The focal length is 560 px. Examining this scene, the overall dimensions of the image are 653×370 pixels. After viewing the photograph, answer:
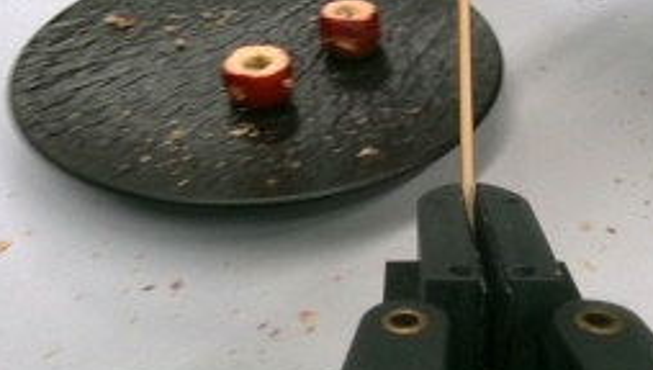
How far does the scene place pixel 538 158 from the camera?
228mm

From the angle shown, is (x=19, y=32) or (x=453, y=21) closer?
(x=453, y=21)

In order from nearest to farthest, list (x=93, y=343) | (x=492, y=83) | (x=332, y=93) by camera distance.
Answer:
(x=93, y=343), (x=492, y=83), (x=332, y=93)

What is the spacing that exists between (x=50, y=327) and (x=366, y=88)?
15.2cm

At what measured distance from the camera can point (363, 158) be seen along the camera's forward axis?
0.206 meters

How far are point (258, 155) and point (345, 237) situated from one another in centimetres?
4.7

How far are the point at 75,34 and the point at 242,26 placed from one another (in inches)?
2.98

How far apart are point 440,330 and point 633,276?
146 mm

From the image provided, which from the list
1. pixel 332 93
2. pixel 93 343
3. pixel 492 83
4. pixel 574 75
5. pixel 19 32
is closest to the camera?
pixel 93 343

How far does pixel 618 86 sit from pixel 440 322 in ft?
0.805

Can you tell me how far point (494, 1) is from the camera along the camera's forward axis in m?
0.337

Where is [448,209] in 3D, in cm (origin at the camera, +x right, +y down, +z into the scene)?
(2.2, 0.4, 9.8)

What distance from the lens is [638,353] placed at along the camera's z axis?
0.193ft

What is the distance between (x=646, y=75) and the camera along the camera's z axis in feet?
0.889

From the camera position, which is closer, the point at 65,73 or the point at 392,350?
the point at 392,350

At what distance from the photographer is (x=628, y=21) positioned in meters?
0.314

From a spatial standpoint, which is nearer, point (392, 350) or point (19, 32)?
point (392, 350)

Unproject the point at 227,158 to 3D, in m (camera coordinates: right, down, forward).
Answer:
(-0.036, -0.010, 0.219)

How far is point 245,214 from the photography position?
0.214 meters

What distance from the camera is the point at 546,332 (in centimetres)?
6.9

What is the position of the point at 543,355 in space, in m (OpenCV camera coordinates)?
(0.029, 0.023, 0.071)

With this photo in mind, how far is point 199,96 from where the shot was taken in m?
0.253

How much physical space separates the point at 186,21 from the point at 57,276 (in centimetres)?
15.3
